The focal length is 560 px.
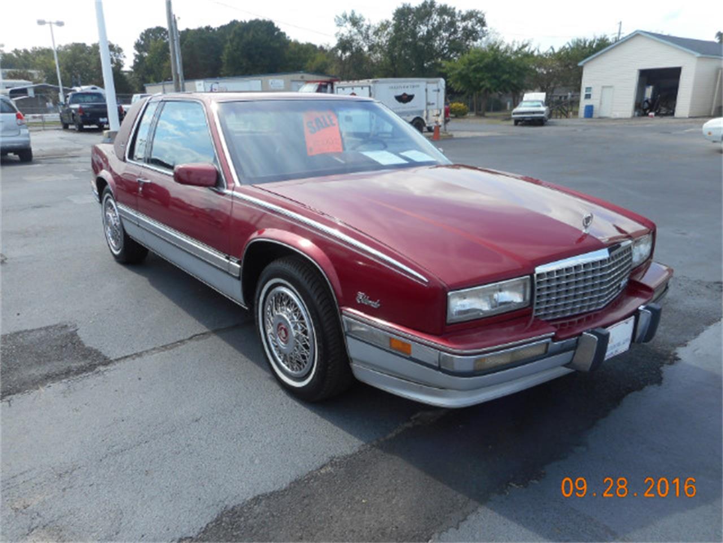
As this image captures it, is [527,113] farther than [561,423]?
Yes

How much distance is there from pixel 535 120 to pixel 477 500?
3263cm

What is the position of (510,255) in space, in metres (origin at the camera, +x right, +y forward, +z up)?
(0.66, 2.47, 0.07)

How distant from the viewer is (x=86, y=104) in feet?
84.0

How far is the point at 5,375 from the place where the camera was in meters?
3.48

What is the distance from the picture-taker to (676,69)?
3775cm

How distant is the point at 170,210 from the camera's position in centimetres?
406

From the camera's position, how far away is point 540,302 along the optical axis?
2.51m

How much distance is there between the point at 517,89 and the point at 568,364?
44.6 meters

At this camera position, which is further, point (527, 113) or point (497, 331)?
point (527, 113)

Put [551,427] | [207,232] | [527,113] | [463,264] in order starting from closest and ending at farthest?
1. [463,264]
2. [551,427]
3. [207,232]
4. [527,113]

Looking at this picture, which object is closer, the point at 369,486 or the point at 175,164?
the point at 369,486

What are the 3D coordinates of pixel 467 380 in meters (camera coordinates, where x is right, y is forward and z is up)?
(0.44, 2.31, -0.45)

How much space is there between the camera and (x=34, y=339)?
3.98 meters

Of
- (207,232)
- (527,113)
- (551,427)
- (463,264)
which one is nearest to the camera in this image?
(463,264)

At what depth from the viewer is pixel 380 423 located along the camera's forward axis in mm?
2965

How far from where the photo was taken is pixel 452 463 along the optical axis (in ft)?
8.64

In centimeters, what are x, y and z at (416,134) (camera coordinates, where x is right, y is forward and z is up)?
(43, 438, 108)

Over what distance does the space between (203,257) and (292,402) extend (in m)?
1.22

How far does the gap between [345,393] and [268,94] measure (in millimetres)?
2236

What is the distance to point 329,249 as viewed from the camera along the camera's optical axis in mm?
2678

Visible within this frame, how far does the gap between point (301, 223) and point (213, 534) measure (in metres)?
1.47

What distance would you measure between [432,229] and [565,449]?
1259 mm
